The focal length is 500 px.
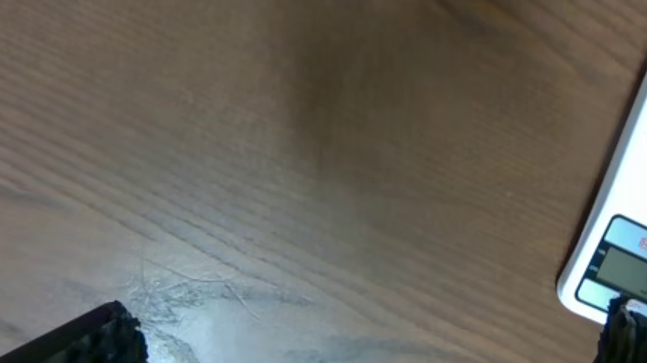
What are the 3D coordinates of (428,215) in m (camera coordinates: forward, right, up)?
(0.280, 0.060, -0.020)

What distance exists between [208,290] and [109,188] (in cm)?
7.5

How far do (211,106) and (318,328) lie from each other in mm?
135

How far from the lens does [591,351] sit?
0.286 m

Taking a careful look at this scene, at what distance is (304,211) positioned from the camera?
0.907 ft

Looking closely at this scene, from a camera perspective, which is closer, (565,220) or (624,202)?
(624,202)

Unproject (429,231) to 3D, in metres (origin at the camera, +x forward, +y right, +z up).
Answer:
(0.280, 0.061, -0.028)

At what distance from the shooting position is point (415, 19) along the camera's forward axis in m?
0.278

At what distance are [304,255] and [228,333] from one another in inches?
2.28

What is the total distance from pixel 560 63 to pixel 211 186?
21.5 cm

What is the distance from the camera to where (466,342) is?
0.282 meters

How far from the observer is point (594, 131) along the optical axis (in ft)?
0.932

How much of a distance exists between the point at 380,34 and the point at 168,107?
12.3cm

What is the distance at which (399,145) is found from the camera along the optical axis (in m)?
0.278

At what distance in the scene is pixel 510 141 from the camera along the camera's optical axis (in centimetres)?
28.1

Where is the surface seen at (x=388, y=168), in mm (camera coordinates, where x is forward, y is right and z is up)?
(278, 37, 7)

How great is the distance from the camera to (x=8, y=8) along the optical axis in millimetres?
267

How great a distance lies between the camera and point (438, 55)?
0.279m

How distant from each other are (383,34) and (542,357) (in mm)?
211
